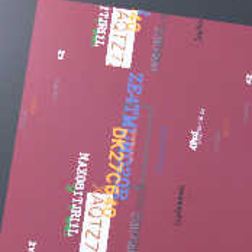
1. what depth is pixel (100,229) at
9.2 inches
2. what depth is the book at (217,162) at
9.1 inches
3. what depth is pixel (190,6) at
10.2 inches
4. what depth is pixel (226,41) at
9.6 inches
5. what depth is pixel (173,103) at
9.5 inches
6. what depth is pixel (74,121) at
9.6 inches
